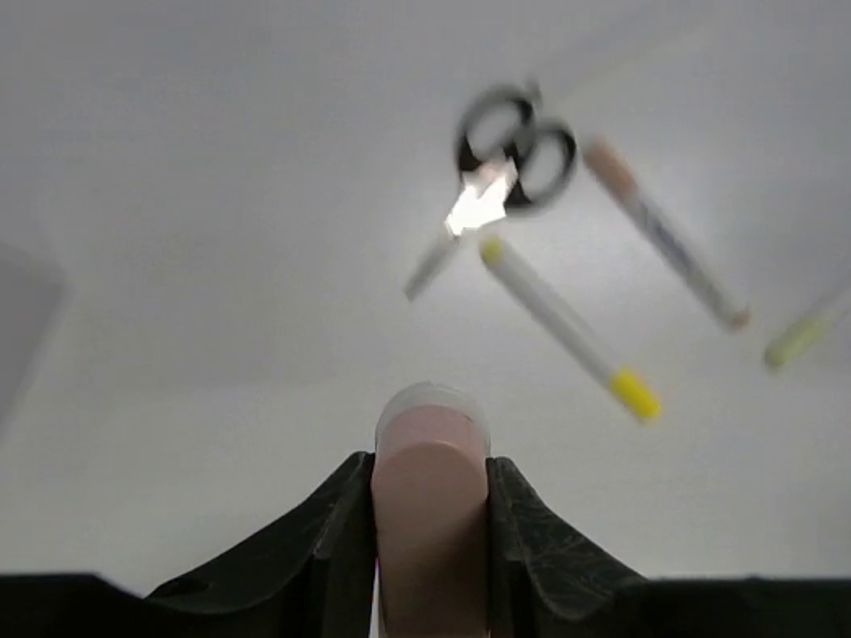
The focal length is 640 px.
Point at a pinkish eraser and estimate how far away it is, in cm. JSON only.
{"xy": [429, 486], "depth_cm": 12.0}
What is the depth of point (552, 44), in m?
0.32
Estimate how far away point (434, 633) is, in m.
0.13
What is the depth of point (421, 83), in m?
0.31
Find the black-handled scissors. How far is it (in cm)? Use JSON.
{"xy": [535, 130], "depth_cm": 31.8}
